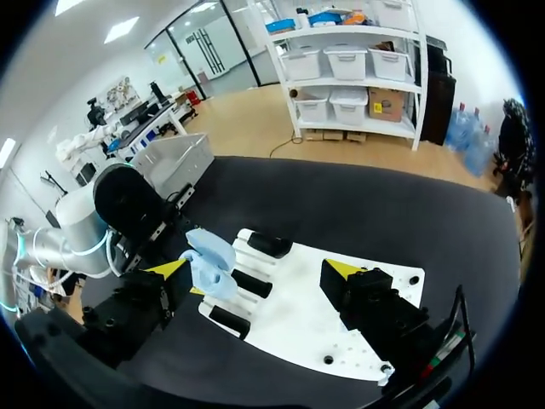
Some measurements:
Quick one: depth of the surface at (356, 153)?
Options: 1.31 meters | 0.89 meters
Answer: 1.31 meters
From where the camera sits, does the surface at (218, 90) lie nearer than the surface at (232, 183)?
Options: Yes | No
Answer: No
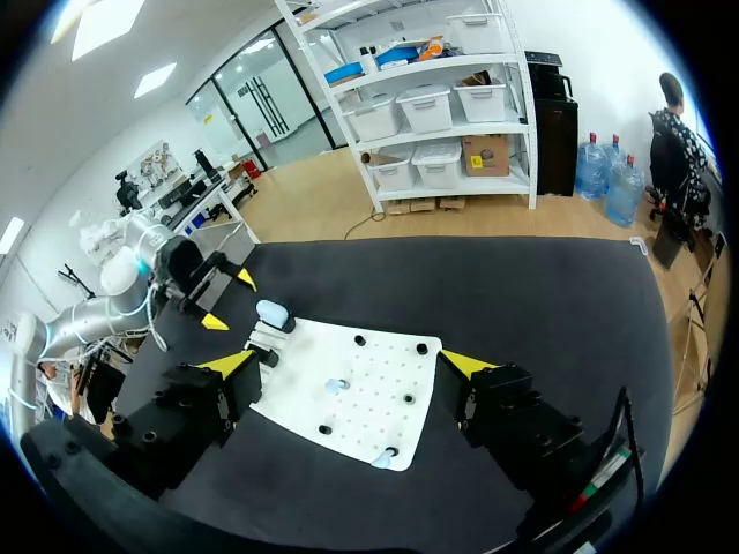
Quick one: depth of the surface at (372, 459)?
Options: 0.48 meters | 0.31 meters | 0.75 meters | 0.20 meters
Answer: 0.20 meters
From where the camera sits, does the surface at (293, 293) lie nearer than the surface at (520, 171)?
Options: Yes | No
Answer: Yes
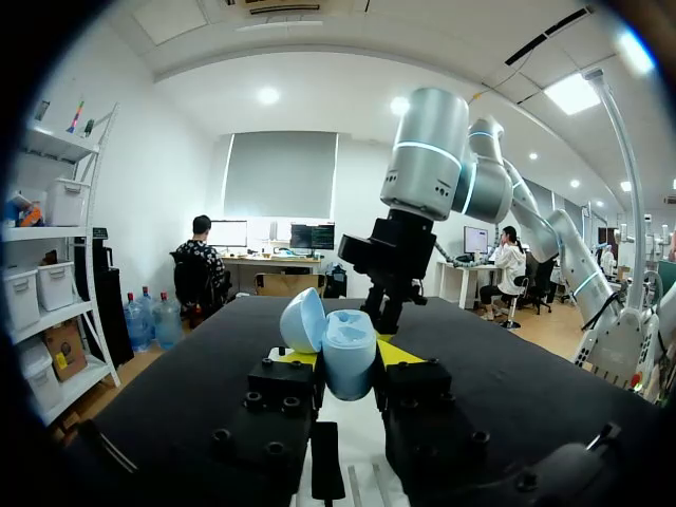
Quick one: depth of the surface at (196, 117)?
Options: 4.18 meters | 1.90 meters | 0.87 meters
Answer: 1.90 meters
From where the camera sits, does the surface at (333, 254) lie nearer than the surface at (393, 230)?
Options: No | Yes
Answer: No
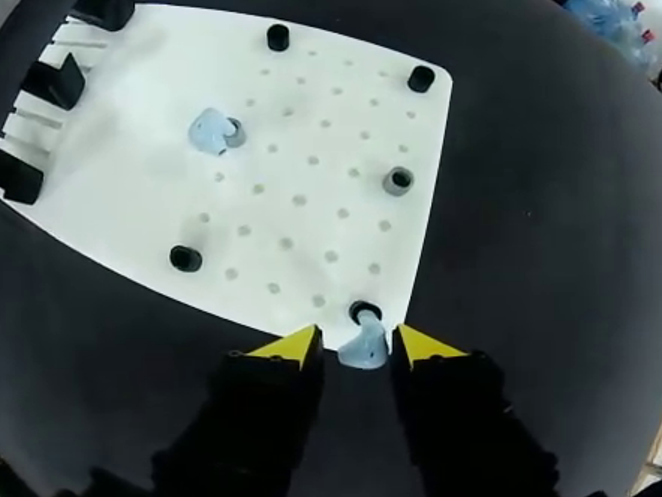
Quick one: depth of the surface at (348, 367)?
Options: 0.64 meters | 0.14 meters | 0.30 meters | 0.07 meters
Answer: 0.14 meters
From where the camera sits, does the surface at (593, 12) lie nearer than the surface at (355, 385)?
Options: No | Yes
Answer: No
